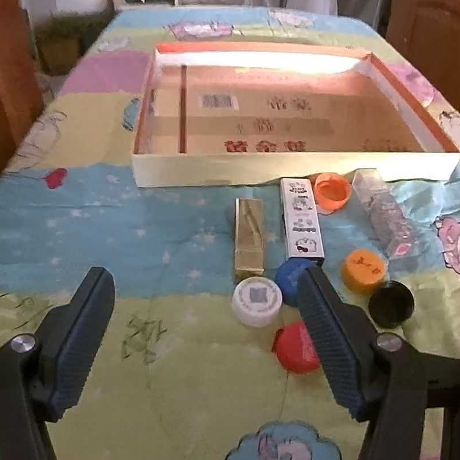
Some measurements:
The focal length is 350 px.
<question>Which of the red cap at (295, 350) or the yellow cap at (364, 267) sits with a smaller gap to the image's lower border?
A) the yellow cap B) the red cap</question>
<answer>B</answer>
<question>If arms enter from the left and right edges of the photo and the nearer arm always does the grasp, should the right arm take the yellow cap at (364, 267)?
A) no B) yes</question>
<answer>B</answer>
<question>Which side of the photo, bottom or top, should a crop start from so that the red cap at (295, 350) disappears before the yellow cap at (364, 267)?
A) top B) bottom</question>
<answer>B</answer>
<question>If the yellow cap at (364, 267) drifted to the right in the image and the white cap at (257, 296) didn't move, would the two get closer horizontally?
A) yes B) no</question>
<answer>B</answer>
